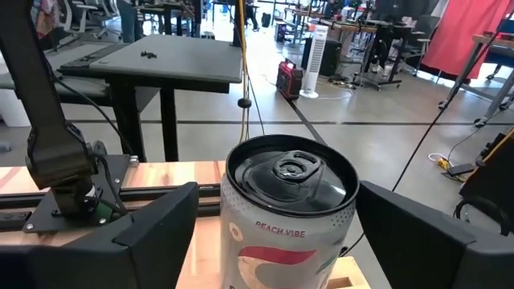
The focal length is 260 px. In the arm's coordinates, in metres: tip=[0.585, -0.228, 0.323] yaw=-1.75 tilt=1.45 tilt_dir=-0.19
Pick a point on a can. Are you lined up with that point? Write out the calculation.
Can: pixel (290, 181)
Going straight down, the gripper lands at: (279, 190)
Gap right in the image ≈ 0.004 m
Gap up in the image ≈ -0.003 m
Image right, in the arm's axes = (cos(yaw), sin(yaw)) = (cos(-1.75), sin(-1.75)) = (-0.178, -0.984)
Image up, in the arm's axes = (-sin(yaw), cos(yaw)) = (0.984, -0.178)
Move = gap right · image right + gap up · image up = 0.004 · (-0.178, -0.984) + (-0.003) · (0.984, -0.178) = (-0.004, -0.003) m
Target = tip + move = (0.585, -0.228) + (-0.004, -0.003) = (0.581, -0.231) m
Distance to move = √((-0.004)² + (-0.003)²) = 0.005 m
Lined up (within 0.02 m)? 0.005 < 0.02, so yes
